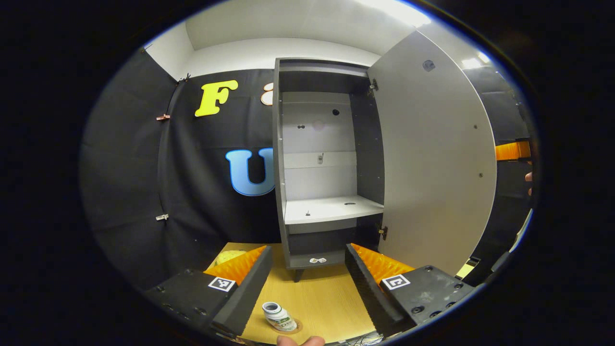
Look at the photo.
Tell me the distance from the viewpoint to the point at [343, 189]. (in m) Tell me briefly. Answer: Relative to the camera, the point at [343, 189] sits at a depth of 0.742 metres.
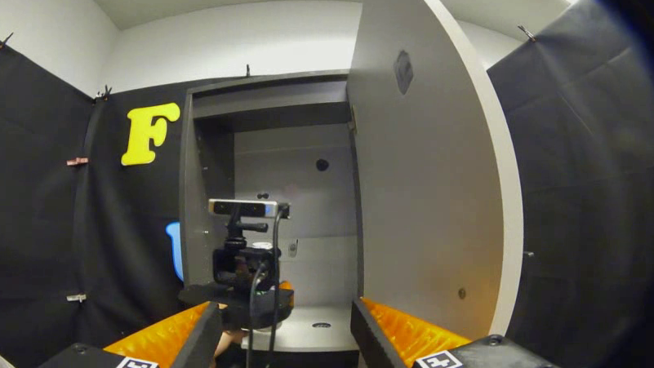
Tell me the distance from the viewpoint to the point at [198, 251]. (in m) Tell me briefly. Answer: Relative to the camera, the point at [198, 251] sits at a depth of 0.434 metres.
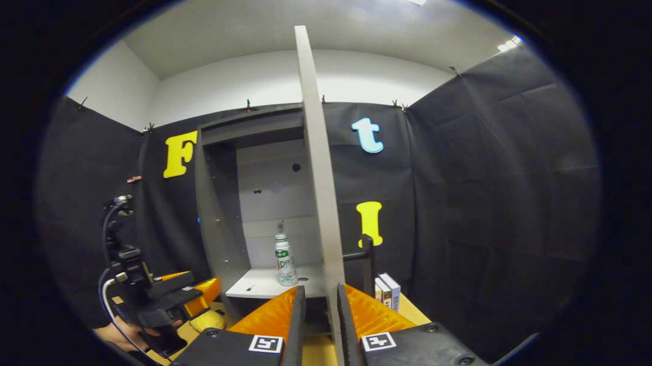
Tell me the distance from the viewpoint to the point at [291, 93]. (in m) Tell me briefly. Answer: Relative to the camera, the point at [291, 93] sits at a depth of 1.110 metres.
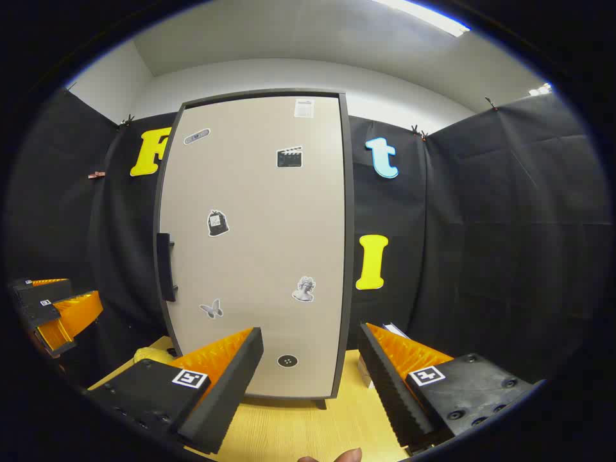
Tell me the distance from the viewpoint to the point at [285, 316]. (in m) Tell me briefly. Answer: Relative to the camera, the point at [285, 316] sits at a depth of 0.316 metres.
